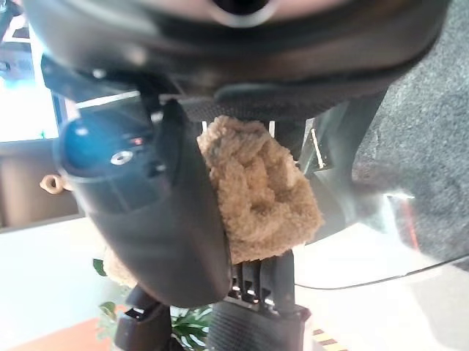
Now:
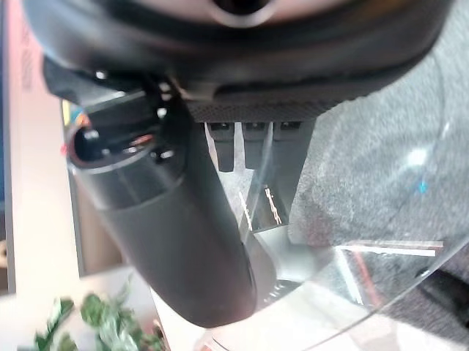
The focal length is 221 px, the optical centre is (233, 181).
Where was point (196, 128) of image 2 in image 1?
on the gripper
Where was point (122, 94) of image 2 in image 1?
moved
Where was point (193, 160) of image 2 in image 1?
on the gripper
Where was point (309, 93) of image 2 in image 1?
on the gripper
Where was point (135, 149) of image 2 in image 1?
moved
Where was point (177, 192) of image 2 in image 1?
on the gripper
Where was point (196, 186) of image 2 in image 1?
on the gripper
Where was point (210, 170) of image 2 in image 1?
on the gripper
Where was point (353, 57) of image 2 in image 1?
on the gripper
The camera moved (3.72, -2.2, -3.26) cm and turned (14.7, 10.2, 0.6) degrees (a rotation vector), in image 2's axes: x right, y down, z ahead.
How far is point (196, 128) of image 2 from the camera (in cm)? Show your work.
In image 1: it moves with the camera, so can't triangulate
Depth ~ 7.3 cm
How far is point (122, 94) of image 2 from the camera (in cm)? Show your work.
In image 1: it moved, so can't triangulate
Depth ~ 5.4 cm
